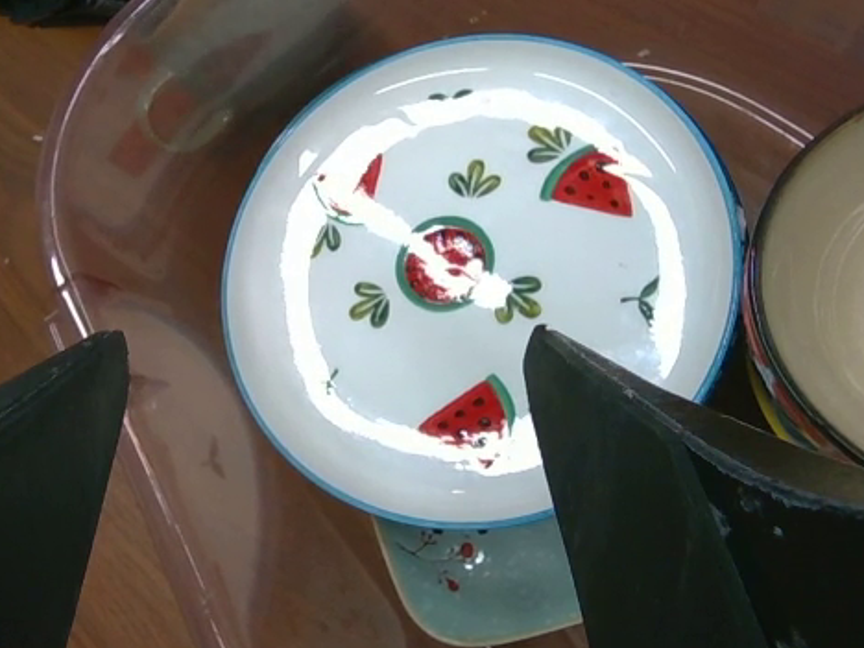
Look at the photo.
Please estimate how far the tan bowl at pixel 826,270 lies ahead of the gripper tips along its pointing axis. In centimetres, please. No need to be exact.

6 cm

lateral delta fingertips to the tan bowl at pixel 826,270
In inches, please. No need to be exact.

right 6 in

